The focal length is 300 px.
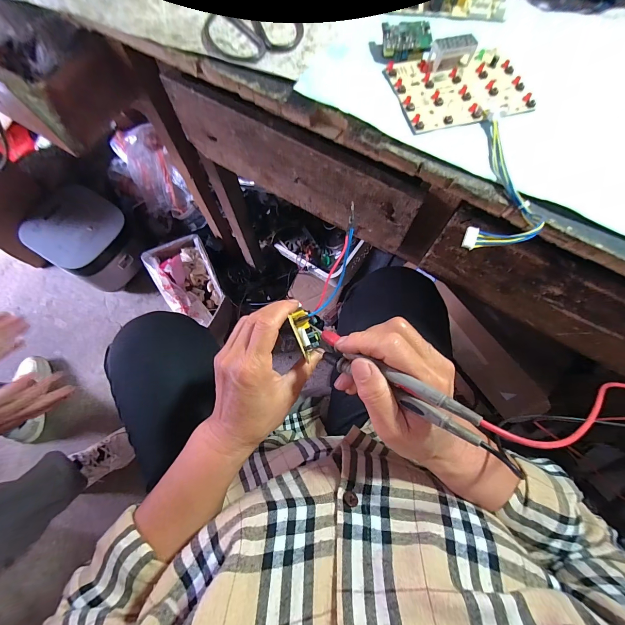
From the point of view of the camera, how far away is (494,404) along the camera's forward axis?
0.56 m

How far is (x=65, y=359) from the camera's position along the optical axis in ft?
3.46

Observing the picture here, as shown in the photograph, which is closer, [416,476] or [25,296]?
[416,476]

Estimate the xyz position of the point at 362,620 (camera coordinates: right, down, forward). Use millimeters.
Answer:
(31, 192, 185)

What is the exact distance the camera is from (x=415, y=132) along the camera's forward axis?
27.5 cm

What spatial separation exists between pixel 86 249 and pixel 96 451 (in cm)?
61.0

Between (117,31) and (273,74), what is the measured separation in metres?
0.19

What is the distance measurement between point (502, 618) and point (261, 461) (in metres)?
0.27

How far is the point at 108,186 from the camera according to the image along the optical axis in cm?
107.4

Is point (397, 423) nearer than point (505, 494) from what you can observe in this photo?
Yes

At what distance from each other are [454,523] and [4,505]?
2.611 feet

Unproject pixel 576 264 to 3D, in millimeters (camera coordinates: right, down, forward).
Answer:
(288, -52, 323)

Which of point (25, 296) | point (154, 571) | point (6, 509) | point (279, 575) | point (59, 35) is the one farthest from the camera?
point (25, 296)

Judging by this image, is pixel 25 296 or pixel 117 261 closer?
pixel 117 261

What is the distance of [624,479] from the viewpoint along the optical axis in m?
0.54

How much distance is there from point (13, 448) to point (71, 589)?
3.582 ft

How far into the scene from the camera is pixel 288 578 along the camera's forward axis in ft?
0.66

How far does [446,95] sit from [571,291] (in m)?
0.26

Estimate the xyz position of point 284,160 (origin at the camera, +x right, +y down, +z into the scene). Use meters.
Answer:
(-0.038, -0.213, 0.413)

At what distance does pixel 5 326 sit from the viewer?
0.55 metres

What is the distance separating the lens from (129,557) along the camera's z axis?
0.24 m

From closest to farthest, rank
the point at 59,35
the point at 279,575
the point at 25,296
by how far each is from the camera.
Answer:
the point at 279,575 < the point at 59,35 < the point at 25,296

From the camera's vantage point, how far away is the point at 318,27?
322 mm
